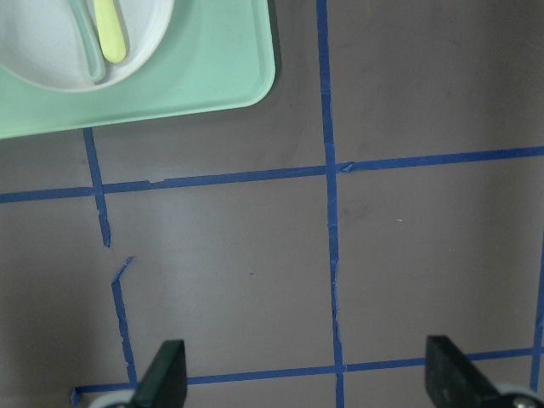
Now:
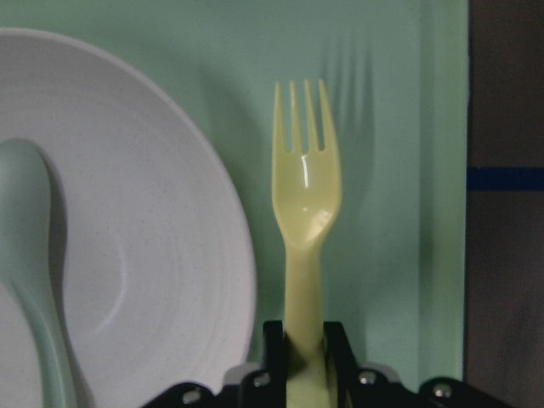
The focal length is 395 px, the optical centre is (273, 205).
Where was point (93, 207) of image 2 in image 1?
out of view
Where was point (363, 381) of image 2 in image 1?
on the gripper
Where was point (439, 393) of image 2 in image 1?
on the gripper
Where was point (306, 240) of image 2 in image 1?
out of view
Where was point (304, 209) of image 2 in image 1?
out of view
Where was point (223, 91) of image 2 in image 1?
out of view
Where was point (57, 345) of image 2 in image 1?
[77, 27]
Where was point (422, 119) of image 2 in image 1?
out of view
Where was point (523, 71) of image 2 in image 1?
out of view
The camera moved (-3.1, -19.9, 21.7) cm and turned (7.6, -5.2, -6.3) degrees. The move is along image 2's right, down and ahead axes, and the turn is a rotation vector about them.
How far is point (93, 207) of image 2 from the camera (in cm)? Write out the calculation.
Same point in image 1: out of view, so can't triangulate
Estimated depth ≈ 17.3 cm
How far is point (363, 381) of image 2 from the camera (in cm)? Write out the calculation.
Same point in image 1: it moves with the camera, so can't triangulate
Estimated depth ≈ 11.1 cm
